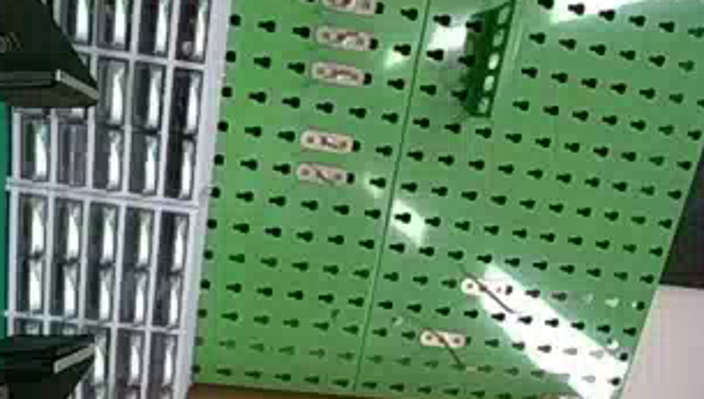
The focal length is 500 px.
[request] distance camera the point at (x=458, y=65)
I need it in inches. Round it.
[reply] Approximately 31 in.
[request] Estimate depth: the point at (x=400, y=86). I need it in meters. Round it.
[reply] Approximately 0.78 m.
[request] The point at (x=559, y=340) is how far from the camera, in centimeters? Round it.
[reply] Approximately 90 cm.
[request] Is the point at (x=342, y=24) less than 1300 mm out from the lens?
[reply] Yes.
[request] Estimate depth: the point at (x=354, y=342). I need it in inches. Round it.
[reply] Approximately 33 in.
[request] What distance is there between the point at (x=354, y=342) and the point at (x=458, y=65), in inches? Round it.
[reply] Approximately 19 in.
